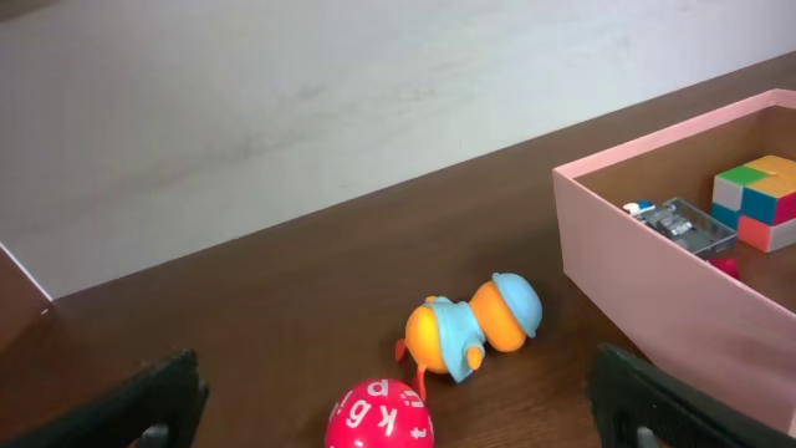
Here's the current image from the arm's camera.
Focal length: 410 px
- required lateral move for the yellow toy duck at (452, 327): Right.
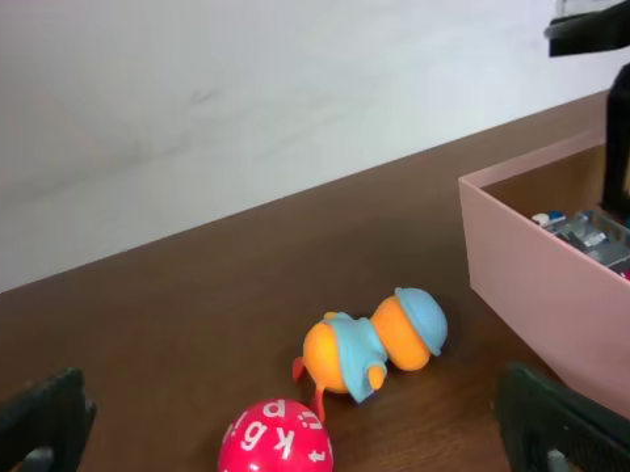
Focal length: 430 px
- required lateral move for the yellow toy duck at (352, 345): Right.
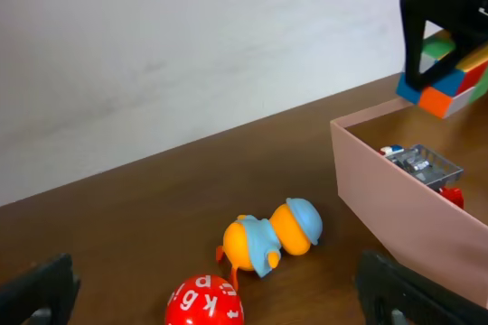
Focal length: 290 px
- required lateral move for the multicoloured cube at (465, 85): Right.
